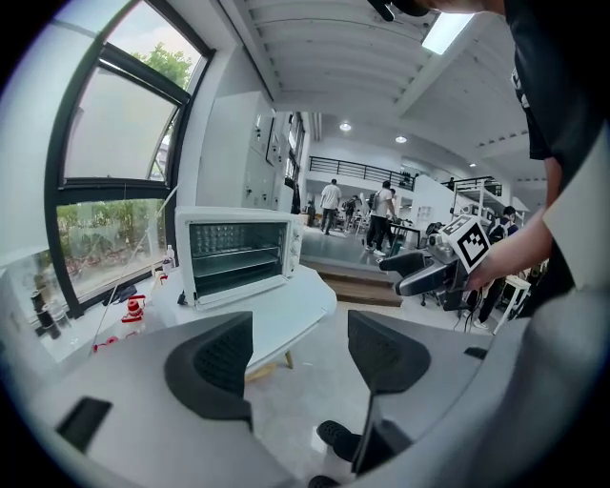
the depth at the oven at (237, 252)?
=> ~44.0 cm.
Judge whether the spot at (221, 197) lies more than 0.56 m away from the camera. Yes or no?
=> Yes.
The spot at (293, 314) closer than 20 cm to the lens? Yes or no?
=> No.
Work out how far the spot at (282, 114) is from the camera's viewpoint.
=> ~233.0 cm.
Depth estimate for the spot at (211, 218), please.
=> ~32.6 cm.
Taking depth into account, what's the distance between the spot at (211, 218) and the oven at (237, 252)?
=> ~14.9 cm.
